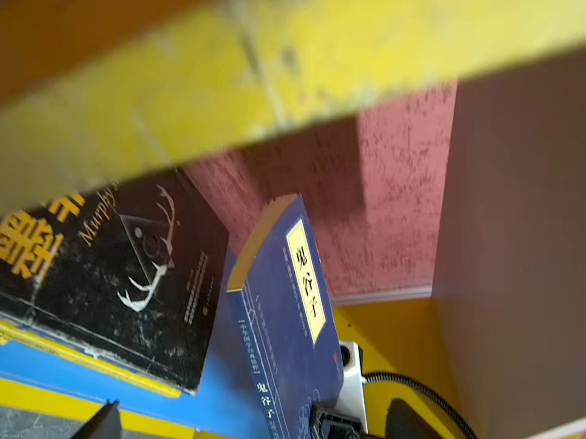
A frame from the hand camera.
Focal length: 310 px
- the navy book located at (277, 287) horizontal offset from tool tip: 0.016 metres right
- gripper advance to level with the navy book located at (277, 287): 0.098 metres
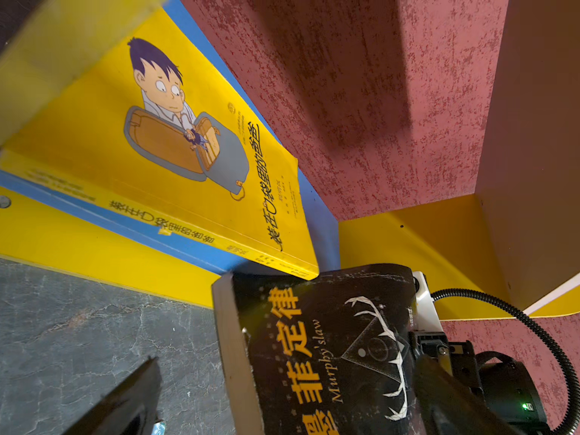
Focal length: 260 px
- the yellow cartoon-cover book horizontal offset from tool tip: 0.076 metres left
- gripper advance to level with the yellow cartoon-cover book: 0.089 metres
